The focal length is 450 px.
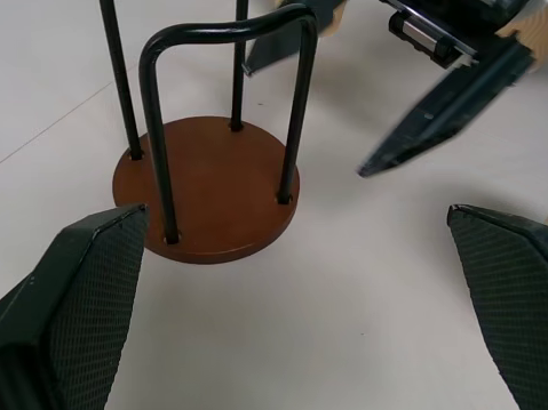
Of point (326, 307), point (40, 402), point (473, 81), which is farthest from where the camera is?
point (326, 307)

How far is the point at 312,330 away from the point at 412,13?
5.86 inches

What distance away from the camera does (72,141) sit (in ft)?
0.917

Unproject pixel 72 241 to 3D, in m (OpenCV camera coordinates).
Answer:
(-0.033, 0.006, 0.074)

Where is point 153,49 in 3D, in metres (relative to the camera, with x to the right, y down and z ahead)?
(-0.039, -0.051, 0.144)

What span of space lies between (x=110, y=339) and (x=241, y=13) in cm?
17.4

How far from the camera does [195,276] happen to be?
22.6 centimetres

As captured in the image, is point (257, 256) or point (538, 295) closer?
point (538, 295)

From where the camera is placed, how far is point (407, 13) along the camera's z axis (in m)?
0.197

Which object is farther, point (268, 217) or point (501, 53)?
point (268, 217)

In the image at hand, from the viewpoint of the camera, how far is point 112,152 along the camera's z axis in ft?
0.901

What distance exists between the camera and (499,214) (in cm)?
9.3

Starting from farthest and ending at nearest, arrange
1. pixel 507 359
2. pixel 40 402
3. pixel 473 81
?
1. pixel 473 81
2. pixel 507 359
3. pixel 40 402

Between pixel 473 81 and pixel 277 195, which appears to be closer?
pixel 473 81

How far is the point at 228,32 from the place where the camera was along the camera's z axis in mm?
142

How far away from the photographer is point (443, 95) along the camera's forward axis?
174 millimetres

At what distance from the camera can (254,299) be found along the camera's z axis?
0.723 ft

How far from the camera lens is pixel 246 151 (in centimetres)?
27.5

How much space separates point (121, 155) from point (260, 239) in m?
0.102

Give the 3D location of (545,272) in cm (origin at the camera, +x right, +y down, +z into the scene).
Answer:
(4.2, 1.1, 7.3)

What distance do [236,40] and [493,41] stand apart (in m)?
0.104

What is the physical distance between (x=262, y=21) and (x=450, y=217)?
0.085 meters

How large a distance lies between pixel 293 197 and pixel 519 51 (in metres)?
0.128
